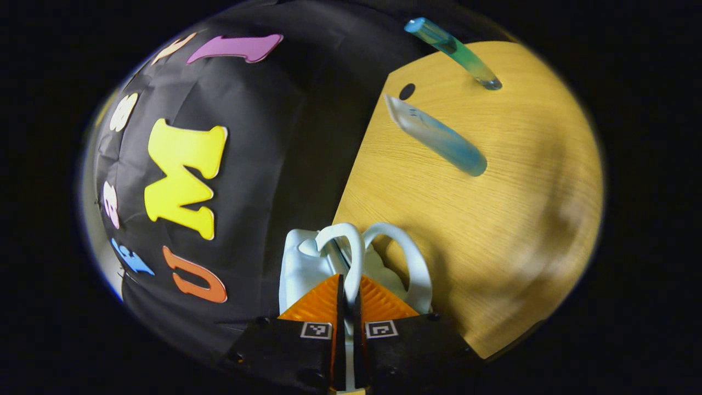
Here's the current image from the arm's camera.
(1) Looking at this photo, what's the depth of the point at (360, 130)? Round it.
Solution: Maybe 0.45 metres.
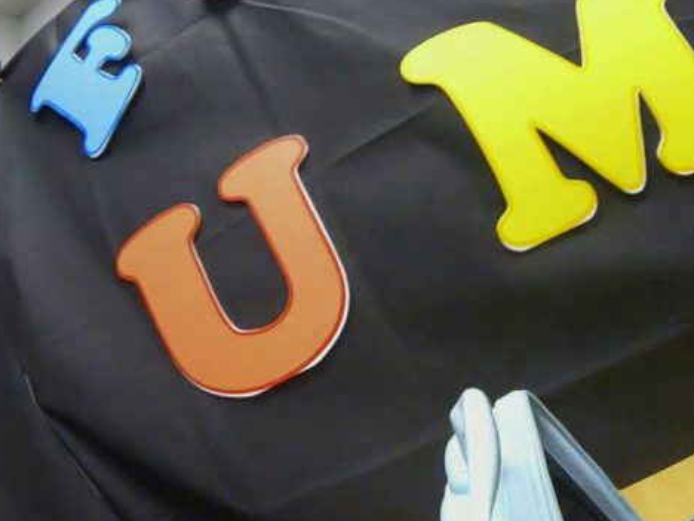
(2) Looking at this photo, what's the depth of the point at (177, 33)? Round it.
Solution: Maybe 0.62 metres.
